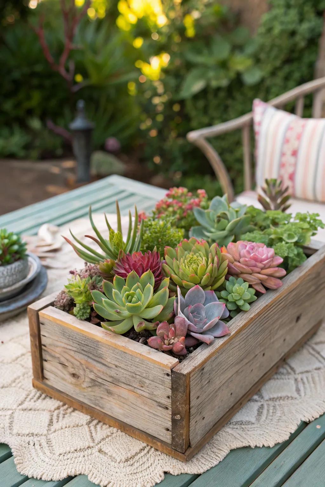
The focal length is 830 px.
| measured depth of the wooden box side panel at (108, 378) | 1.149 m |
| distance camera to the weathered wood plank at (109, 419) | 1.185 m |
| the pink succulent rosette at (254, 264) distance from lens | 1.201 m |
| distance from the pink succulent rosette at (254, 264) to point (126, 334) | 0.213 m |
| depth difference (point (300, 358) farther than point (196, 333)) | 0.266 m |
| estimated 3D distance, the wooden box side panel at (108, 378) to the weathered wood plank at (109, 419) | 0.074 m |
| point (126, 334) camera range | 1.148 m |
